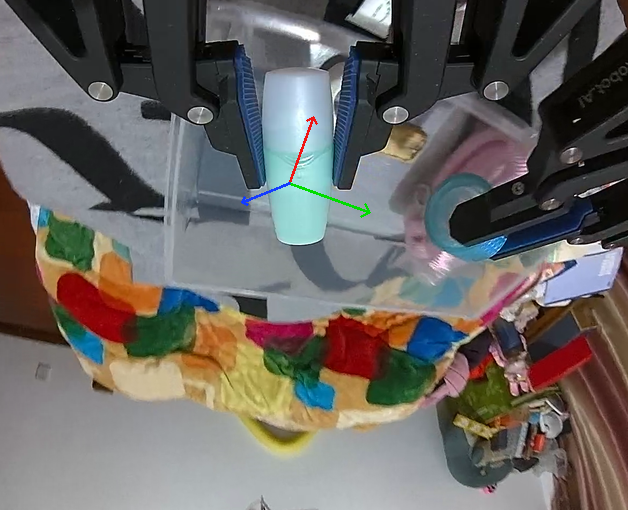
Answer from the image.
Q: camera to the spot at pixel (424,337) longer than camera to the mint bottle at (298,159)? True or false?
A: true
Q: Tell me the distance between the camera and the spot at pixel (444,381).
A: 85.9 centimetres
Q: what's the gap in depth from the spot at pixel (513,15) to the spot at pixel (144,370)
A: 55.9 centimetres
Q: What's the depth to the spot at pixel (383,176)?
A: 23.5 centimetres
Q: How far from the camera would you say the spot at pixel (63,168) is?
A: 18.9 centimetres
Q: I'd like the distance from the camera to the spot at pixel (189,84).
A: 6.5 centimetres
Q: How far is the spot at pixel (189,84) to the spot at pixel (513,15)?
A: 7.1 centimetres
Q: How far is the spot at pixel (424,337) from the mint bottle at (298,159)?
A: 59.9 centimetres
